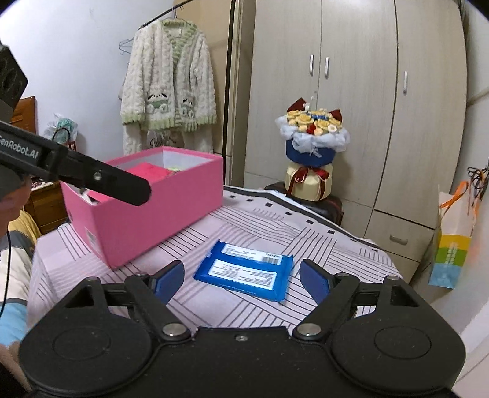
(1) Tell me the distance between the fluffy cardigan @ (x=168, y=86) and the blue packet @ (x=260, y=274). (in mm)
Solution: A straight line from the fluffy cardigan @ (x=168, y=86) to the blue packet @ (x=260, y=274) would be 1103 millimetres long.
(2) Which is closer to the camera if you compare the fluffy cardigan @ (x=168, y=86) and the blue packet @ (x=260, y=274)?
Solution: Looking at the fluffy cardigan @ (x=168, y=86) and the blue packet @ (x=260, y=274), what sits nearer the lens is the blue packet.
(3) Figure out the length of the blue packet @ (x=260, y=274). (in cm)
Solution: The estimate for the length of the blue packet @ (x=260, y=274) is 12.5 centimetres.
